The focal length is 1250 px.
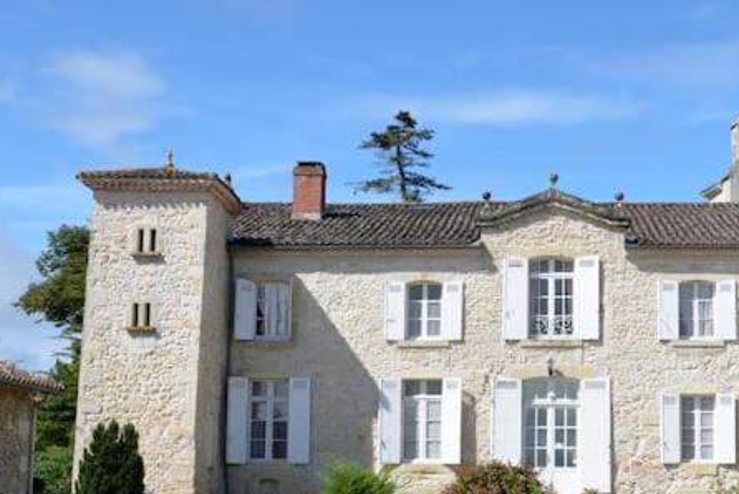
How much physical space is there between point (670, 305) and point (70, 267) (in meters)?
18.3

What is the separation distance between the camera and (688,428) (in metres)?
22.9

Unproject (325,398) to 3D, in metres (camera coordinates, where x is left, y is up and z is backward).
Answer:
(0.79, -2.84, -23.77)

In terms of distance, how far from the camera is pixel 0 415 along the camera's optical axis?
18.0 meters

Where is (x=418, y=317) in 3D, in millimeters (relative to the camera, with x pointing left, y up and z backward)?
(-949, -1350, -24019)

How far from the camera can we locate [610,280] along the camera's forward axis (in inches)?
926

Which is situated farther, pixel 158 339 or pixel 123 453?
pixel 158 339

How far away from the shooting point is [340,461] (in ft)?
76.3

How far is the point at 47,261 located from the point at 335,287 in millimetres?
15275

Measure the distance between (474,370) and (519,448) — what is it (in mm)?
1697

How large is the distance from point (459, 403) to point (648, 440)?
3.60 meters

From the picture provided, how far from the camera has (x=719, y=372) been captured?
2285 centimetres

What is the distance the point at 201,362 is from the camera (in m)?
22.9

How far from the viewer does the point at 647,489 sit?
74.5 ft

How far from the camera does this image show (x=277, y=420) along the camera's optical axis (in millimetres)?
24020

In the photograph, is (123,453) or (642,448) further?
(642,448)

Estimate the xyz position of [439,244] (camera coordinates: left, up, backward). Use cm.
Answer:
(-135, 4, -2380)

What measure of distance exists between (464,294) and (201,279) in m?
4.84

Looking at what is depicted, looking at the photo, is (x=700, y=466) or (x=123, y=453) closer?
(x=123, y=453)

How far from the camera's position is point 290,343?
24.1 meters

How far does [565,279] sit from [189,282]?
22.8ft
